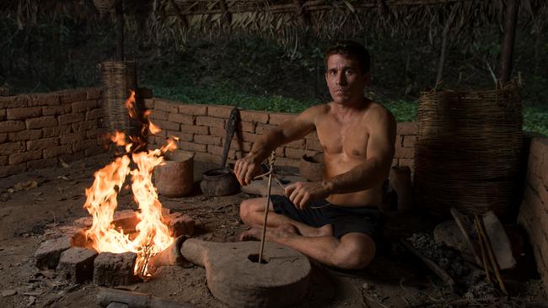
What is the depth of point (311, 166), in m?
4.777
